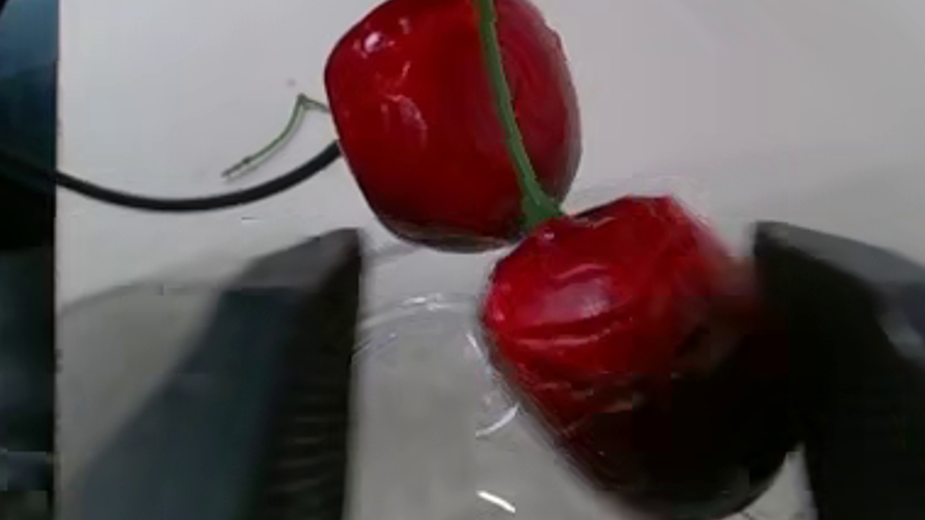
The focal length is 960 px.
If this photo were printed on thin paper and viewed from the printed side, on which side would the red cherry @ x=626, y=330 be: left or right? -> Right
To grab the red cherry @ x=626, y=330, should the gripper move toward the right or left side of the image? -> Right
